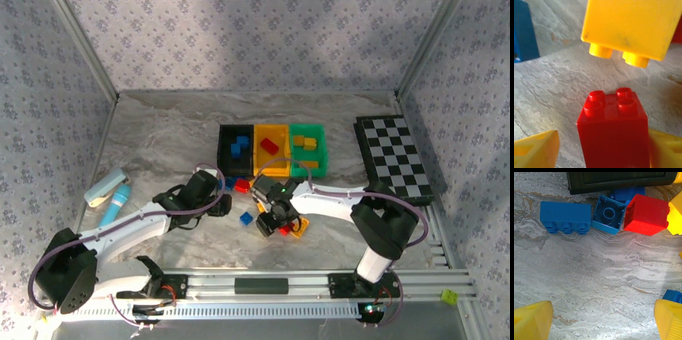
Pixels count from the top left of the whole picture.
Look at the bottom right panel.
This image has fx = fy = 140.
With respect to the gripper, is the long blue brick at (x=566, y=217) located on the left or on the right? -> left
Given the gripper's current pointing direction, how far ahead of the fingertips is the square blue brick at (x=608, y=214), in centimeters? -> 9.1
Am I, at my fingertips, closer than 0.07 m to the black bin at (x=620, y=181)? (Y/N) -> N.
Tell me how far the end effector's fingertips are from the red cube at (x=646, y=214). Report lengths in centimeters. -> 10.6
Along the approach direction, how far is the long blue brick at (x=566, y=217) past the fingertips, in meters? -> 0.065
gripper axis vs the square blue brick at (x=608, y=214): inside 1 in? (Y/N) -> N.
